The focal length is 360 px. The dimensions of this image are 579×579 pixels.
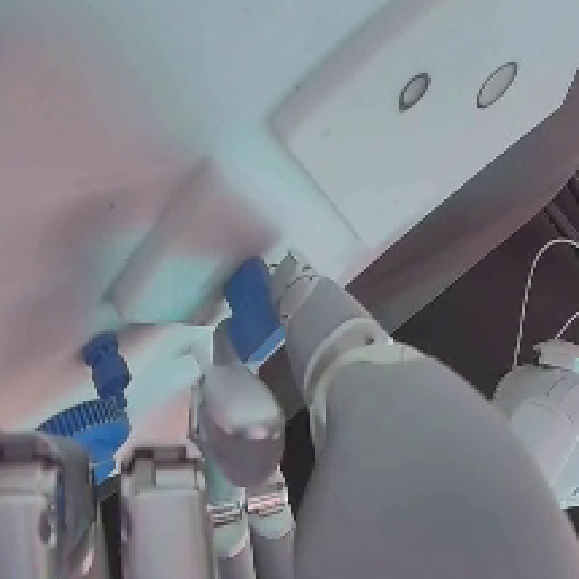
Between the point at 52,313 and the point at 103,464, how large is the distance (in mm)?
86

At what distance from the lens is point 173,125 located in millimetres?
84

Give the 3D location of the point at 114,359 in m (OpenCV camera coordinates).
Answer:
(-0.064, 0.018, 0.124)

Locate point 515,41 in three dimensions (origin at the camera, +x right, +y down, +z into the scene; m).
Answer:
(0.080, -0.080, 0.113)

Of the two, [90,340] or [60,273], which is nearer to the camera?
[60,273]

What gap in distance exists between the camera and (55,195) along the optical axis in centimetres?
7.4

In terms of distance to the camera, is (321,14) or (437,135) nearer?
(321,14)

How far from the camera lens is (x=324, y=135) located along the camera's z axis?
0.107 m

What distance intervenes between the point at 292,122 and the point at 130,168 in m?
0.043

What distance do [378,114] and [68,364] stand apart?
5.00 inches

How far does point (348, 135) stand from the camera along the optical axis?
114mm

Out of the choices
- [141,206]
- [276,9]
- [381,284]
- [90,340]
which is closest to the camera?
[276,9]

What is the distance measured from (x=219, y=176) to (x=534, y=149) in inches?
10.63

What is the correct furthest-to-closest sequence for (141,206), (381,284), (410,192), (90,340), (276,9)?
(381,284) → (410,192) → (90,340) → (141,206) → (276,9)

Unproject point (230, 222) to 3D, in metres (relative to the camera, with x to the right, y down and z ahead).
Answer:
(-0.019, -0.017, 0.116)

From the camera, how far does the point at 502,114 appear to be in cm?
16.0

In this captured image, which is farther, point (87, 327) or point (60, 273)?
point (87, 327)

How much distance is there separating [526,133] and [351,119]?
7.21 inches

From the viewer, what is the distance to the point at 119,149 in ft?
0.258

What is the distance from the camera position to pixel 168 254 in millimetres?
107

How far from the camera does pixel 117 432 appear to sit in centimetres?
15.8

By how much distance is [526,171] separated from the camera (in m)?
0.289
